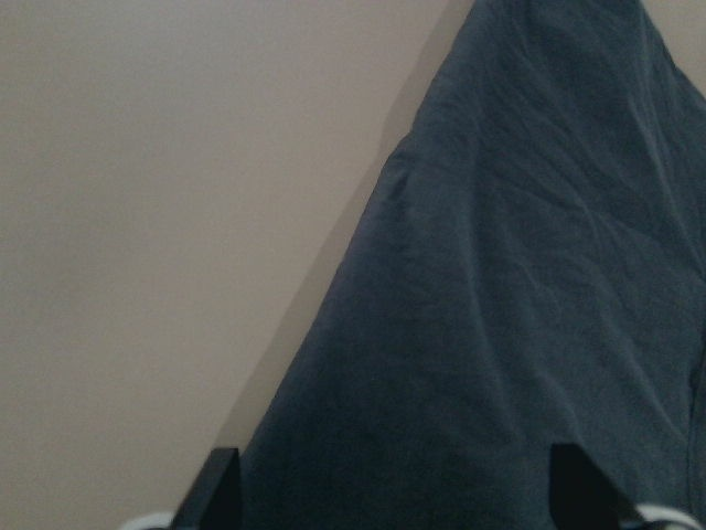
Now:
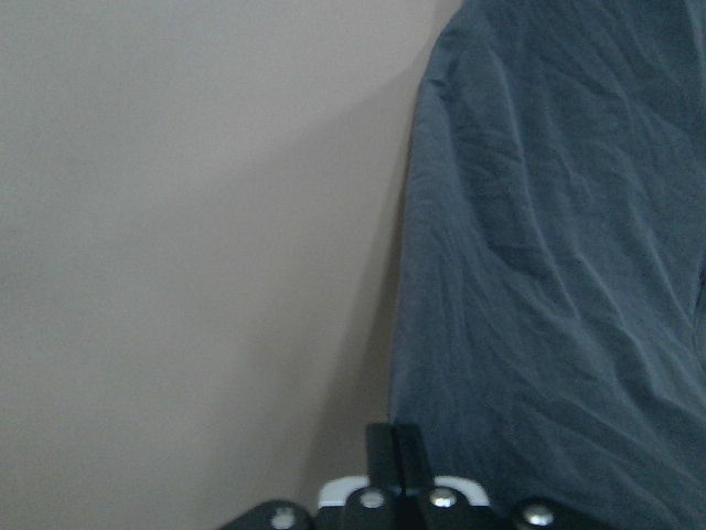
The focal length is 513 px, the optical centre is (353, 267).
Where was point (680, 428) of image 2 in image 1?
out of view
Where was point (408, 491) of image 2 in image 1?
out of view
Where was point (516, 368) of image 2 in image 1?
out of view
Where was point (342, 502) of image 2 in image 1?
out of view
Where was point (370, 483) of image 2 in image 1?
on the gripper
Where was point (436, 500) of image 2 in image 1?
out of view
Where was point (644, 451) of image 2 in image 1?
out of view
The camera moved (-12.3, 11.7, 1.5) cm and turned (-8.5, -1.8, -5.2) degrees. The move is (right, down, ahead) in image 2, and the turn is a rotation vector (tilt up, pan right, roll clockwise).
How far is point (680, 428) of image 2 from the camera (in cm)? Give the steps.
Same point in image 1: out of view, so can't triangulate
Estimated depth ≈ 22.3 cm
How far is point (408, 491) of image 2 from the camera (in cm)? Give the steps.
Same point in image 1: out of view, so can't triangulate
Estimated depth ≈ 11.7 cm
